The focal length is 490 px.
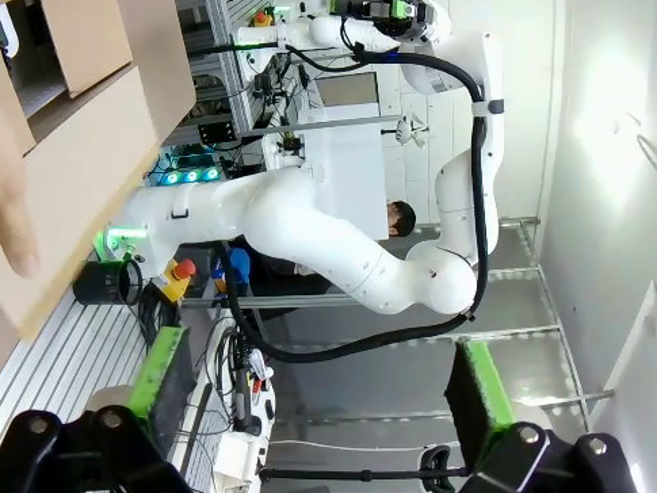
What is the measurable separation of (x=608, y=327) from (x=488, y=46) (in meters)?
2.583

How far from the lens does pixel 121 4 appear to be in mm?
670

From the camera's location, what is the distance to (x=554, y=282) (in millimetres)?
3626

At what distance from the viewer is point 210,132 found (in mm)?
2123

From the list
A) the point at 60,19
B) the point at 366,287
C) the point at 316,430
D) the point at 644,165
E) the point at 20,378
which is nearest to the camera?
the point at 60,19

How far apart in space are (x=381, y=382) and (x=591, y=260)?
5.224 ft

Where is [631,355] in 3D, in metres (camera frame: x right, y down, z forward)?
(1.738, 0.637, 2.397)

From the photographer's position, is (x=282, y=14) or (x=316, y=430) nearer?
(x=282, y=14)

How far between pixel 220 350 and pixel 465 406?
1.083m

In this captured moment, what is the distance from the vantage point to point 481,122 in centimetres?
71.4

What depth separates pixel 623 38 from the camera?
2.125m

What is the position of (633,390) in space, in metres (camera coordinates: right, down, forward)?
(1.741, 0.834, 2.347)

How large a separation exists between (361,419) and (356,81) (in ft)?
6.538

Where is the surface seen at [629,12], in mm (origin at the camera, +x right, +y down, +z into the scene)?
(1579, -1174, 2002)

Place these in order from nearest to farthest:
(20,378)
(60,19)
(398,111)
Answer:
(60,19)
(20,378)
(398,111)

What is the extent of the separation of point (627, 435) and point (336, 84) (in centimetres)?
261.3

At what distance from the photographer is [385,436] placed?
2.842 meters

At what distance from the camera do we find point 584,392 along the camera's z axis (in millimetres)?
2969

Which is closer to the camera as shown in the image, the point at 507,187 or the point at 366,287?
the point at 366,287

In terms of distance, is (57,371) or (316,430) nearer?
(57,371)

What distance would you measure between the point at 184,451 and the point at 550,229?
350.2cm

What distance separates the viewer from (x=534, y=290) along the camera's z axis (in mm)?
3573

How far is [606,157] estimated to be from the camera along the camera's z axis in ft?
8.458
